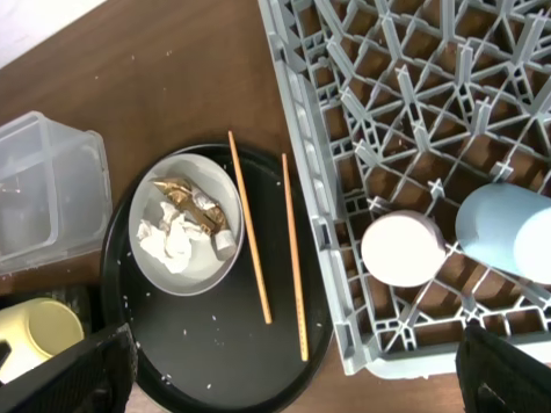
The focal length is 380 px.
Question: What's the additional depth of pixel (x=6, y=50) compared with pixel (x=95, y=268), in cm?
Answer: Something like 10.4 centimetres.

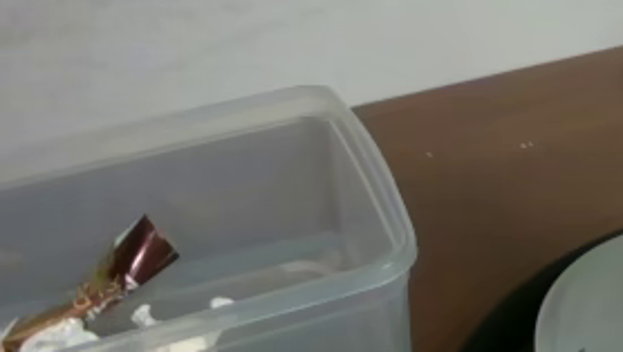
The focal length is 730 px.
Question: What's the additional depth of pixel (x=59, y=126) compared with pixel (x=222, y=328), in cm?
Answer: Something like 37.7 centimetres.

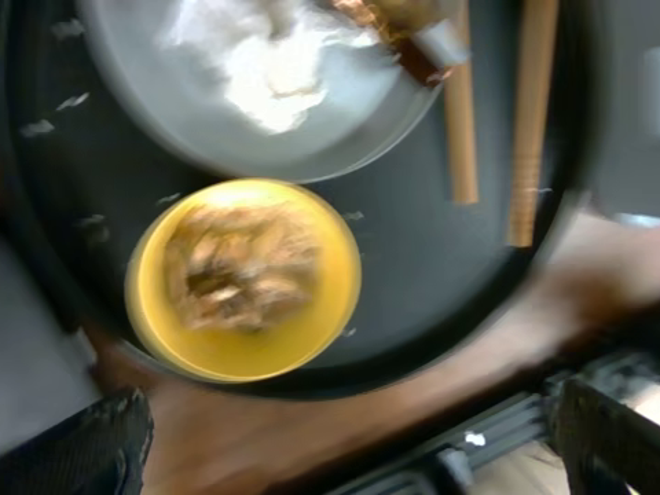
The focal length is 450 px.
Question: What's the additional depth of pixel (x=626, y=228) compared with pixel (x=7, y=303), in cm?
Answer: Something like 11.4 centimetres.

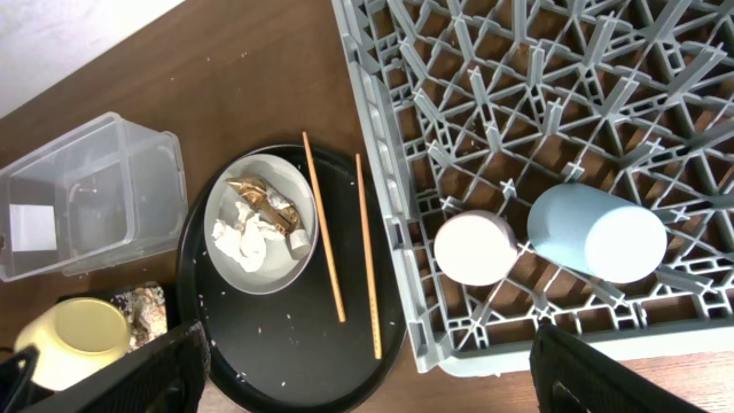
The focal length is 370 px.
Question: What's the additional depth of pixel (x=146, y=64) compared with pixel (x=377, y=188), in cm?
Answer: Something like 29.8 centimetres.

